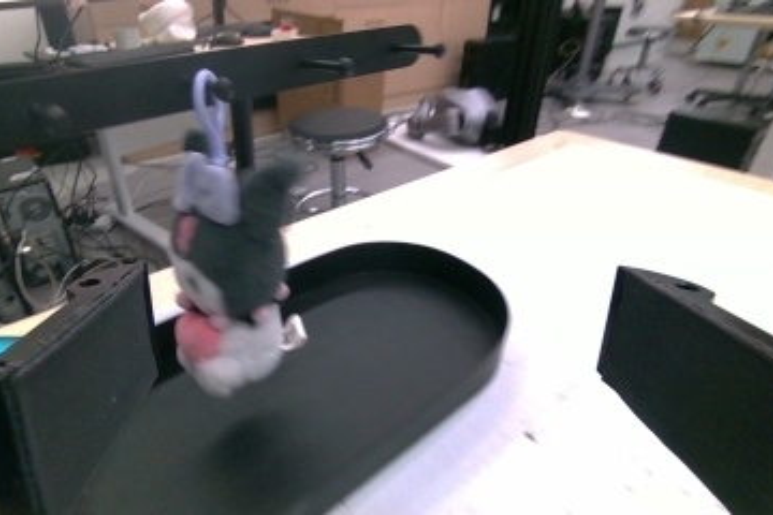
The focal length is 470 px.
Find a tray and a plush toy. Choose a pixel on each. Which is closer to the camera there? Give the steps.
Tray: pixel (269, 451), depth ≈ 25.8 cm
Plush toy: pixel (235, 337), depth ≈ 21.7 cm
Depths: 21.7 < 25.8
Closer: plush toy
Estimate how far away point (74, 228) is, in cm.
182.4
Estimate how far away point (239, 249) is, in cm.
20.5
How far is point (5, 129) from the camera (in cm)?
18.4
